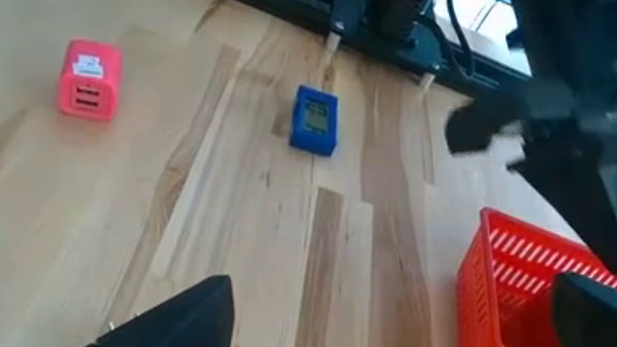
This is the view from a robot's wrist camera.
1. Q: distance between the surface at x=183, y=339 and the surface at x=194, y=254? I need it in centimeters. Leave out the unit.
23.9
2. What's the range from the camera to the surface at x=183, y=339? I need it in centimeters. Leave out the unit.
8.0
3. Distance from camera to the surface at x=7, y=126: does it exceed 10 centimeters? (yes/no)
yes
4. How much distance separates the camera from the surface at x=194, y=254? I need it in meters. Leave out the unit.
0.314
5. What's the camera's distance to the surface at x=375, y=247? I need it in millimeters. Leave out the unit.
367
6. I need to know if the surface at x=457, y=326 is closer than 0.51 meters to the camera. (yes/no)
yes
